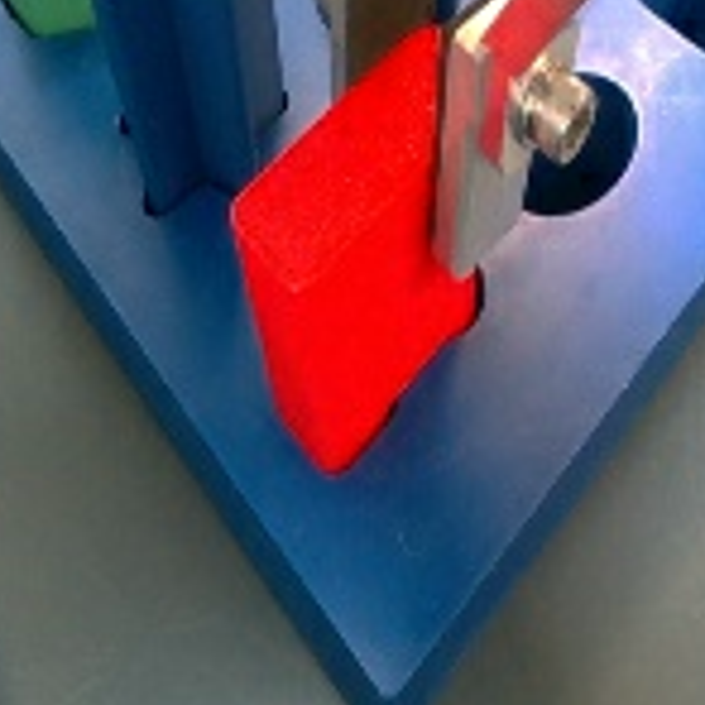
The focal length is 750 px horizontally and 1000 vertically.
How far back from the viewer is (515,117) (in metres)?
0.120

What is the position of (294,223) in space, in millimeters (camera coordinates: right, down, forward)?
(-10, -18, 136)

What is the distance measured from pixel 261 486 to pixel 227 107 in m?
0.068

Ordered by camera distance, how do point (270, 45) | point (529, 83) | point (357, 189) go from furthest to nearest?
point (270, 45) → point (357, 189) → point (529, 83)

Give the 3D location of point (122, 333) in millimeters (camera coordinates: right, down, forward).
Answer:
(-58, -4, 193)

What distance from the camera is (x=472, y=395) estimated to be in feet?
0.558

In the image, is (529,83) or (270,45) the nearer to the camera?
(529,83)

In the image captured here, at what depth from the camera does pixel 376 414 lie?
166 mm

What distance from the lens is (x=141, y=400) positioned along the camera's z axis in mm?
229

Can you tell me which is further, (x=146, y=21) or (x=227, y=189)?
(x=227, y=189)

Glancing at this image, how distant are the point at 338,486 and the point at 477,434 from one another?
0.105 feet

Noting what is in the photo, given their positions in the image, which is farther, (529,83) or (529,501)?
(529,501)

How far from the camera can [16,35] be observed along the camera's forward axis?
22.4 centimetres

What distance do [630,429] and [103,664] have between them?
0.508 feet

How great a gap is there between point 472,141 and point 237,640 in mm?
122

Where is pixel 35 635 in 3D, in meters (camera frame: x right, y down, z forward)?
(-0.084, 0.056, 0.202)

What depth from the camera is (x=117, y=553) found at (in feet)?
0.690

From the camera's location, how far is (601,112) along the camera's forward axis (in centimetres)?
21.6

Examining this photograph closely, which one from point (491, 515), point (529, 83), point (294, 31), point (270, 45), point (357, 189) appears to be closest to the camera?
point (529, 83)

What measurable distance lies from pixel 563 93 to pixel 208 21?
8.3 centimetres

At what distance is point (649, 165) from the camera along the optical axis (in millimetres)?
192

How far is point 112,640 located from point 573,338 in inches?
5.20

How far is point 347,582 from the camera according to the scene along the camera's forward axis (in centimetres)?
15.5
